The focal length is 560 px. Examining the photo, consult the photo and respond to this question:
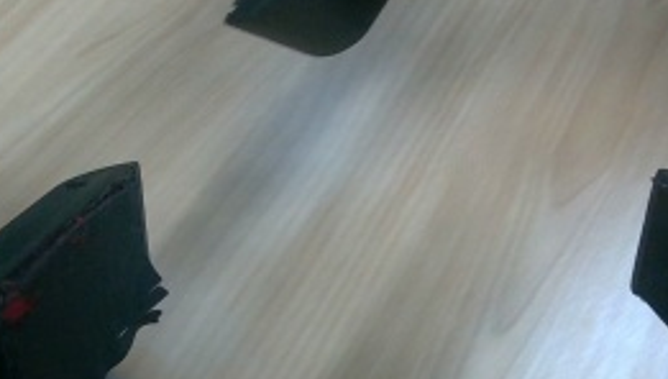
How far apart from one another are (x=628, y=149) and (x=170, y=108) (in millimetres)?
201

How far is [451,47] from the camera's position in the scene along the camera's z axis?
26.2 cm

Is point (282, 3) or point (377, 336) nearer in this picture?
point (282, 3)

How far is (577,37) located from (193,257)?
203 millimetres

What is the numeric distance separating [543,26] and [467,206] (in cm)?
10.5

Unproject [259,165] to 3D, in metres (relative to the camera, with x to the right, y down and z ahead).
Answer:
(-0.032, -0.010, 0.237)

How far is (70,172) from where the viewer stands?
239mm

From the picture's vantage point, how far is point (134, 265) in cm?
8.8

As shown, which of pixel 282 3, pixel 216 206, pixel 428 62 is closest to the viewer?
pixel 282 3

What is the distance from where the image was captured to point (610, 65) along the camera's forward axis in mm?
254

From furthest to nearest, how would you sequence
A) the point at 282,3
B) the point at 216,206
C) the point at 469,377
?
the point at 216,206 → the point at 469,377 → the point at 282,3

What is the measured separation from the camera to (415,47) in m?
0.26

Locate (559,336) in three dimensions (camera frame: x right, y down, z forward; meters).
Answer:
(0.082, 0.054, 0.202)

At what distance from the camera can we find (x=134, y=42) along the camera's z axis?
27.0 cm

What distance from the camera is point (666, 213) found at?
0.09 meters

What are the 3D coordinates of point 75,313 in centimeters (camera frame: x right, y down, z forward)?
(-3.4, 1.6, 7.3)

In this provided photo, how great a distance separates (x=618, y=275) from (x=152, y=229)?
0.603 feet

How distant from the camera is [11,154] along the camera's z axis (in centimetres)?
24.4

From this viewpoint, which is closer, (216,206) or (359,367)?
(359,367)

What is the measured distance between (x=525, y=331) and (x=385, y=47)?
141 mm

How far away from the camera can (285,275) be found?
216 mm

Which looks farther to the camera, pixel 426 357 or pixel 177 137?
pixel 177 137

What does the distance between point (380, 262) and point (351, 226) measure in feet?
0.06
